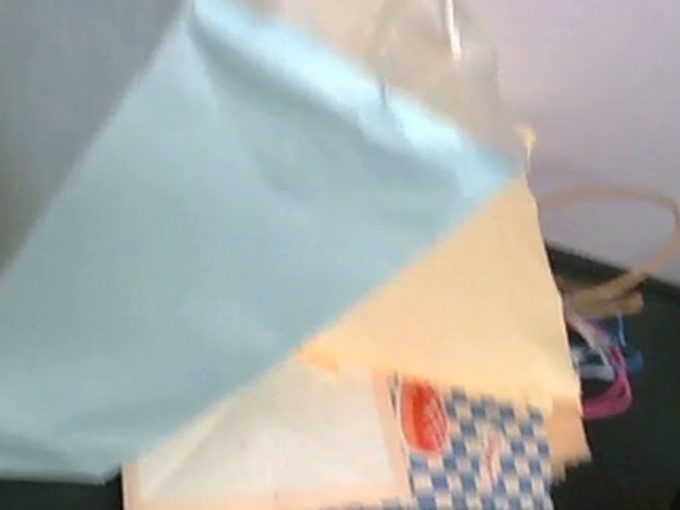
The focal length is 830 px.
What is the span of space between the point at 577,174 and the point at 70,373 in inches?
19.31

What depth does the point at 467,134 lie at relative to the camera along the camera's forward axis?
0.795ft

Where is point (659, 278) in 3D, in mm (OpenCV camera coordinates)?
(306, 25, 832)

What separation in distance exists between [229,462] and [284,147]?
0.229 meters

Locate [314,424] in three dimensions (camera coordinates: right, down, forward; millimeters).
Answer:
(-14, 90, 433)

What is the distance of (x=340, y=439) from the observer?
0.434 meters

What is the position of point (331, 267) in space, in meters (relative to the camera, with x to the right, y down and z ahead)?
(-0.003, 0.005, 0.275)

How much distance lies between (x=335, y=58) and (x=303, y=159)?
0.031 meters

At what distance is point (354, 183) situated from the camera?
0.244 metres

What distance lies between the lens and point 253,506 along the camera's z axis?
404 millimetres

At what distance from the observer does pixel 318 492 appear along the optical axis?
417mm

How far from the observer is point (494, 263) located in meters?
0.532

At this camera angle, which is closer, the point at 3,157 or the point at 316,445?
the point at 3,157

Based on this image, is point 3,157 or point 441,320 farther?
point 441,320

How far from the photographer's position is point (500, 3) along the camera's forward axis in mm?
533

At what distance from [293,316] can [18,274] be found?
0.096m

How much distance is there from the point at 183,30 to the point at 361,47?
5.06 inches

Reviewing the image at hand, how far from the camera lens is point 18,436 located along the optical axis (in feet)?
1.095

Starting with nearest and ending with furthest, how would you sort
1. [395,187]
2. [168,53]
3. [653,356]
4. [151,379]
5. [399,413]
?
[168,53], [395,187], [151,379], [399,413], [653,356]

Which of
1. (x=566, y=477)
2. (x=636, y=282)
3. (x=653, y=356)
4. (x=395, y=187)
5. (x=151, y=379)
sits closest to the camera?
(x=395, y=187)

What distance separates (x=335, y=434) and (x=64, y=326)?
0.197m

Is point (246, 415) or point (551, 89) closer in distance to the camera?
point (246, 415)

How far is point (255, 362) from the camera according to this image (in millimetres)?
317
